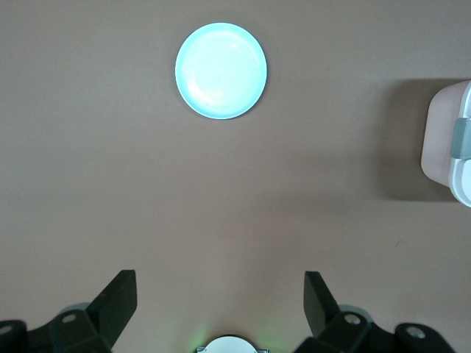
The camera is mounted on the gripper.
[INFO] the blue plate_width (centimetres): 18.5
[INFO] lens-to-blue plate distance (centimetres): 58.2
